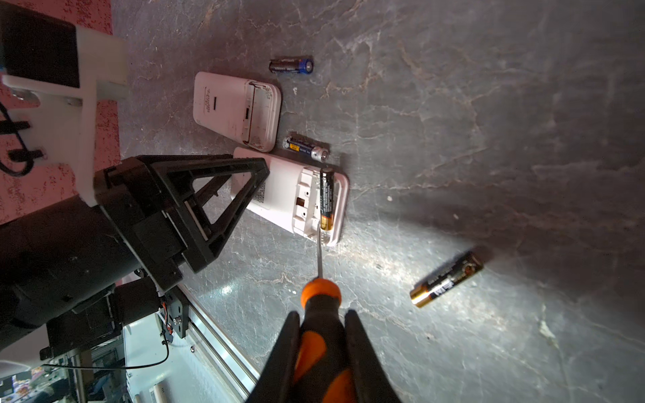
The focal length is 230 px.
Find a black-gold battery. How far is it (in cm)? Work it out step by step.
Pixel: (467, 265)
Edges: (412, 302), (478, 258)
Apparent span = √((478 − 412)² + (302 − 258)²) = 79 px
Physical span ≈ 4.4 cm
Depth = focal length × physical span / apparent span = 230 × 4.4 / 79 = 12.8 cm
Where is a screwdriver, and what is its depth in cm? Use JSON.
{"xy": [323, 379], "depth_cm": 6.1}
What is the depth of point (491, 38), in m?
0.109
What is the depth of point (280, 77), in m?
0.196
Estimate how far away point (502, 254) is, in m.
0.116
